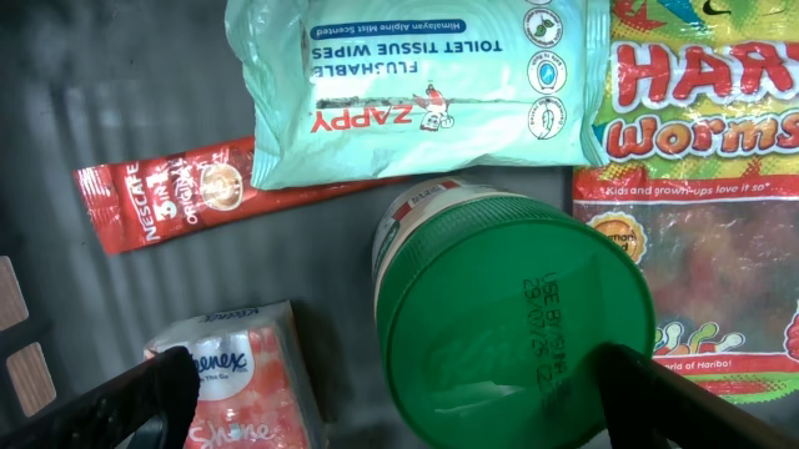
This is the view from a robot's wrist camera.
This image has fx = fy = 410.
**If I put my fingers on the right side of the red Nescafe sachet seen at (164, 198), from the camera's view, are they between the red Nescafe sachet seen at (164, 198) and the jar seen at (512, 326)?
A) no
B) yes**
B

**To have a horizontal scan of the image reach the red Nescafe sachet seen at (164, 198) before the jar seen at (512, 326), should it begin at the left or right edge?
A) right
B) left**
B

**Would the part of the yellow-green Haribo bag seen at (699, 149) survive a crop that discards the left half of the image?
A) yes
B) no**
A

